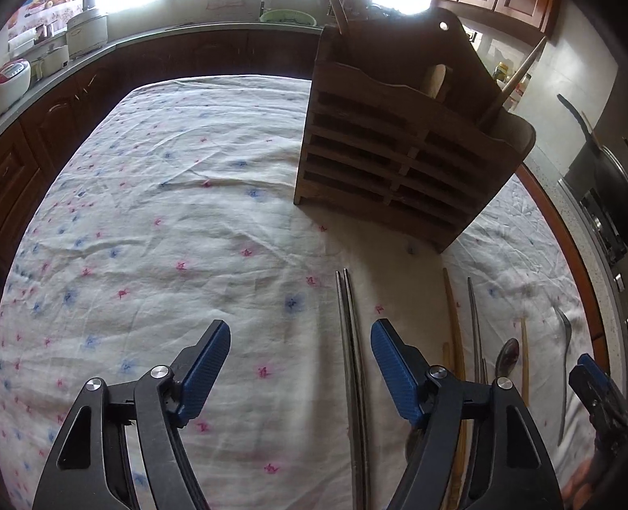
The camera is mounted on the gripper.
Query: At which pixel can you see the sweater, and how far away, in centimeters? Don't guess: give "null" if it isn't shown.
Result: null
Query: How far does pixel (359, 214) sit from the wooden utensil holder near (395, 163) (centimeters)? Don't guess: give "null" if it isn't shown.
Result: 6.0 cm
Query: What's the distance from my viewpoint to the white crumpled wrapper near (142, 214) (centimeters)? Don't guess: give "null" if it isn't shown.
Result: null
Query: So how far away from us is pixel (462, 230) in this picture (centimeters)?
Result: 18.0 cm
